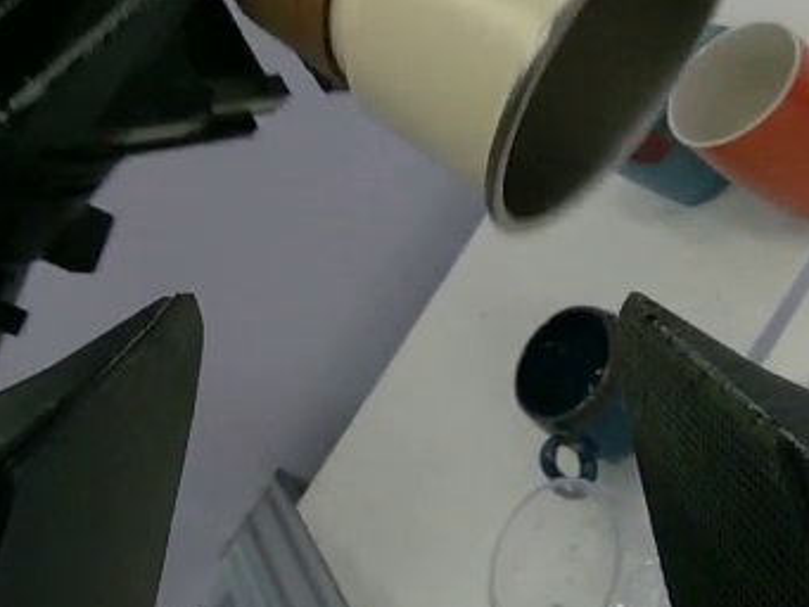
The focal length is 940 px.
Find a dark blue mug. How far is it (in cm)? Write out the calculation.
Location: (570, 394)
Edges: (558, 314), (582, 475)
Span in the image = sqrt((582 - 558)^2 + (475 - 314)^2) = 163 px
Actual span ≈ 9.6 cm
Depth = focal length * actual span / span in the image = 940 * 9.6 / 163 = 55.4 cm
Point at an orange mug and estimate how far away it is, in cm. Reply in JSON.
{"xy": [776, 126], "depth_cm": 46.9}
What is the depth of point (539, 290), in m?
0.702
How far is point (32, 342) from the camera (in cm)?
72.9
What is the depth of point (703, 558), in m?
0.105
